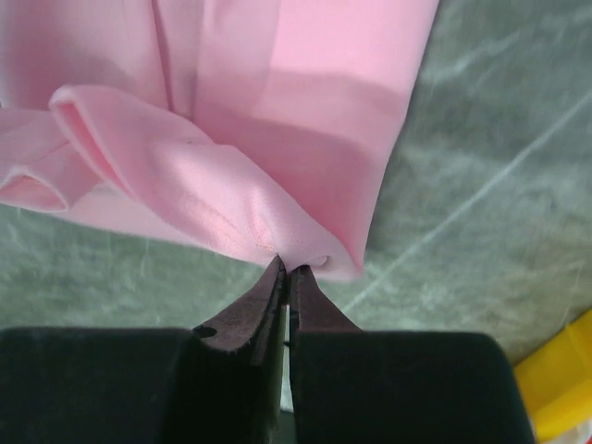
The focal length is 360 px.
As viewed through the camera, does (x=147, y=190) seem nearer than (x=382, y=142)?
Yes

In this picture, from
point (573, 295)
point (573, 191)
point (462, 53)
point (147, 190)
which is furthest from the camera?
point (573, 295)

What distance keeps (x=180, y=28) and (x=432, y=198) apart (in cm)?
16.4

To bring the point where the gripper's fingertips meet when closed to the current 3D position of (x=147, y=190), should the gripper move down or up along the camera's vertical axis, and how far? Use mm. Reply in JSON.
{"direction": "up", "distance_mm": 30}

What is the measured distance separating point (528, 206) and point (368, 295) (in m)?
0.120

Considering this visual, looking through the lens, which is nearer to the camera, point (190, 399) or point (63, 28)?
point (190, 399)

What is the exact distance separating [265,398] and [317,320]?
0.91 inches

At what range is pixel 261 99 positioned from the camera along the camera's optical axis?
0.617 feet

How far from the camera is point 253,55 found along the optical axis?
7.04 inches

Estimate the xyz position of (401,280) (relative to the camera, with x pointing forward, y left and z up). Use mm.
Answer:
(256, -69, -43)

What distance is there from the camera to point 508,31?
16.2 centimetres

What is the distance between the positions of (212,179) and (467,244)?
0.173m

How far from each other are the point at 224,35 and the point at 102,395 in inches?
7.07

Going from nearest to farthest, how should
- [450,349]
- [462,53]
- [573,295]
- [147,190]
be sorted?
[450,349], [147,190], [462,53], [573,295]

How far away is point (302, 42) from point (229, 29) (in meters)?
0.035

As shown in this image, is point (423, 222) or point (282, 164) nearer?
point (282, 164)

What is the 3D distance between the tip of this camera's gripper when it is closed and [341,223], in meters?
0.064

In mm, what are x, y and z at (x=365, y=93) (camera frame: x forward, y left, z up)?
(178, -31, 62)

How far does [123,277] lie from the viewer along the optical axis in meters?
0.308

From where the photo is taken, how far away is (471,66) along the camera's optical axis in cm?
17.3

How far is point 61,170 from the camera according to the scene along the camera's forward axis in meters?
0.140

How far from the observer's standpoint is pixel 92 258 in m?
0.301

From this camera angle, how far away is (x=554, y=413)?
221mm

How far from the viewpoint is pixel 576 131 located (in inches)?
7.12

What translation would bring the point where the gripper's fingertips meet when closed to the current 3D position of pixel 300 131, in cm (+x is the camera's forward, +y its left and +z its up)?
(4.2, -0.4, 6.5)

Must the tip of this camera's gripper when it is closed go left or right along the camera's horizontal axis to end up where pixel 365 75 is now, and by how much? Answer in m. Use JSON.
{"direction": "right", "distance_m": 0.035}

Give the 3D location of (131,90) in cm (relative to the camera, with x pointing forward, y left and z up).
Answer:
(19.2, 9.1, 6.9)
